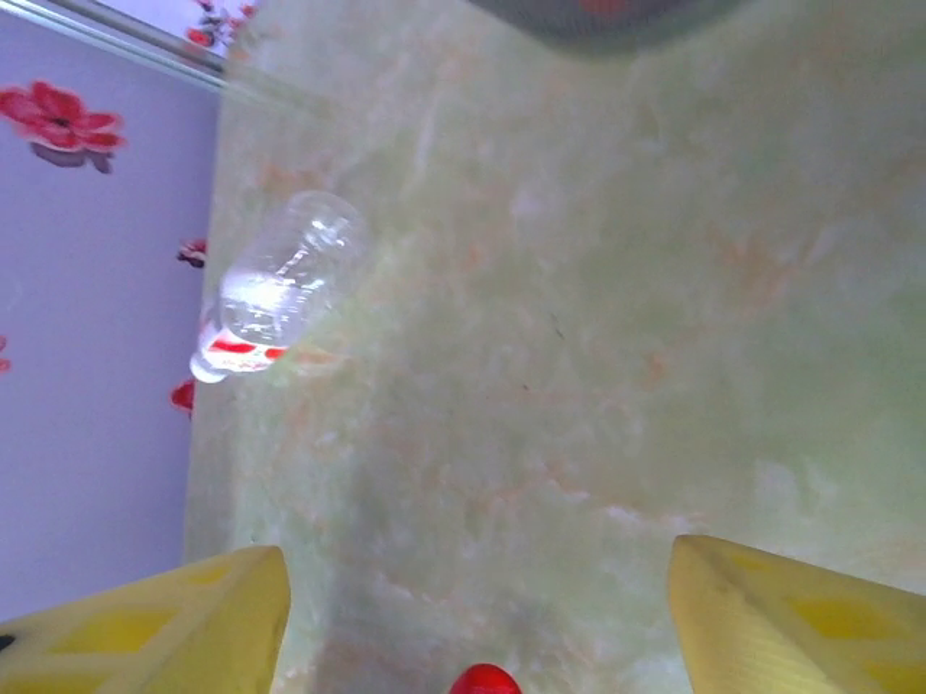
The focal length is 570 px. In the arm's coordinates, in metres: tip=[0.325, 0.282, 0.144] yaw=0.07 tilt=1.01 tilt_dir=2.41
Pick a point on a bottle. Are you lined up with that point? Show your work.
Bottle: pixel (275, 298)
Going straight down, the gripper lands at: (781, 515)
Error right in the picture ≈ -0.283 m
Error up in the picture ≈ 0.134 m
Picture right, in the arm's axes = (cos(yaw), sin(yaw)) = (cos(0.07), sin(0.07)) = (0.998, 0.070)
Picture up, in the arm's axes = (-sin(yaw), cos(yaw)) = (-0.070, 0.998)
Move = error right × picture right + error up × picture up = -0.283 × (0.998, 0.070) + 0.134 × (-0.070, 0.998) = (-0.292, 0.114) m
Goal = tip + move = (0.325, 0.282) + (-0.292, 0.114) = (0.033, 0.396) m
Length of the move = √((-0.292)² + 0.114²) = 0.313 m
Lined up (within 0.02 m)? 0.313 ≥ 0.02, so no
